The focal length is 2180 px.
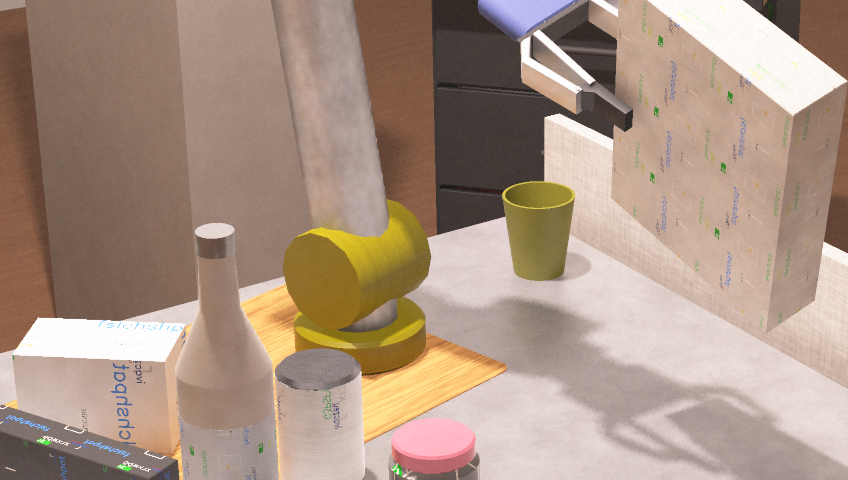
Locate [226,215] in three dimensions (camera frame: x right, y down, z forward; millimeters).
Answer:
(-286, -35, 3151)

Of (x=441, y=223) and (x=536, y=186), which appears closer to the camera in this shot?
(x=536, y=186)

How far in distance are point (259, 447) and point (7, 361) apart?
0.521 m

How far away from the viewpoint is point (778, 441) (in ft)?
6.390

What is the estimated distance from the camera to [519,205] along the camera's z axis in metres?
2.299

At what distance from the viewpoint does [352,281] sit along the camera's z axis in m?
2.037

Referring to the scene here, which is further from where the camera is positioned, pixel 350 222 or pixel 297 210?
pixel 297 210

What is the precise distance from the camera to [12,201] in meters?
4.307

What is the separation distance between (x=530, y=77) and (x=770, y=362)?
435mm

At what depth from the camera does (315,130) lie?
6.649ft

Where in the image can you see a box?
(103,378)

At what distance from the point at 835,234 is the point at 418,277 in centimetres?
209.9

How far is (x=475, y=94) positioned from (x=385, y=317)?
1279 millimetres

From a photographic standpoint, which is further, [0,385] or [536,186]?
[536,186]

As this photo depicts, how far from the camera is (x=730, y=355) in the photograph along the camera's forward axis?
210.7cm

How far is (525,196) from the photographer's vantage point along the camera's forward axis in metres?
2.300

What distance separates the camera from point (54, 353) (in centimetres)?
193.0

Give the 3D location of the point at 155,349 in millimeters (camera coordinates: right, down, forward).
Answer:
(-238, 97, 1932)

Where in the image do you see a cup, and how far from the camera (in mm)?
(538,228), 2243 mm
